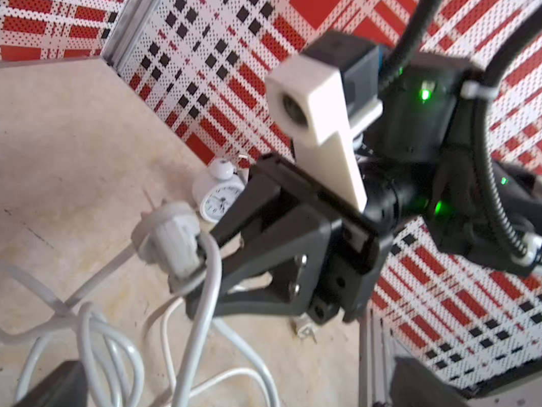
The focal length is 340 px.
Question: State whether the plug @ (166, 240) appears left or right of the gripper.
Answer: Left

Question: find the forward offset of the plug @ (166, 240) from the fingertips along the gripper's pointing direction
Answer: 0.065 m

